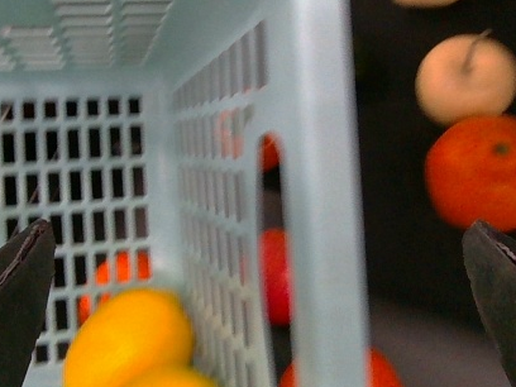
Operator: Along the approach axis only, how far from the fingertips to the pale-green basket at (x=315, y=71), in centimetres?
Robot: About 7 cm, forward only.
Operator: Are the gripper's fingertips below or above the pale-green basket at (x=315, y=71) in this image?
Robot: In the image, the gripper's fingertips are below the pale-green basket at (x=315, y=71).
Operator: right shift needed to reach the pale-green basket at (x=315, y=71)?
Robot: yes
